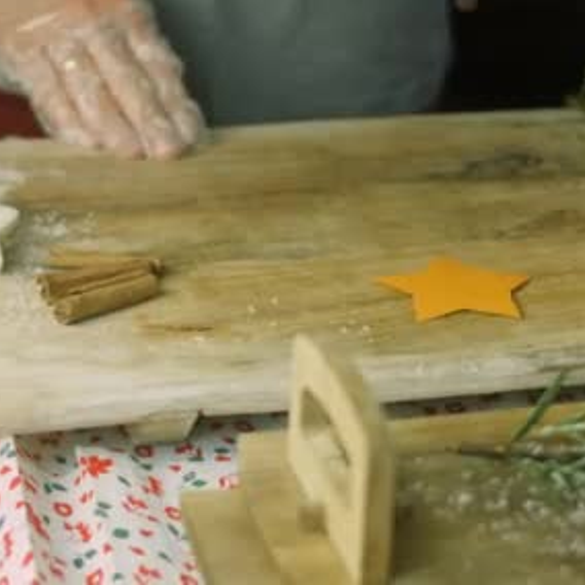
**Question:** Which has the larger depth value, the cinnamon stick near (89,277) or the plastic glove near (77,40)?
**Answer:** The plastic glove

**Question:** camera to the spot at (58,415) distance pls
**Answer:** 108cm

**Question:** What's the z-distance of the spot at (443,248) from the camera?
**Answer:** 123cm

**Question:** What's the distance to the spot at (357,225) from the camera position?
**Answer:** 125cm

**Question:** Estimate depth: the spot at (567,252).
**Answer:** 123cm

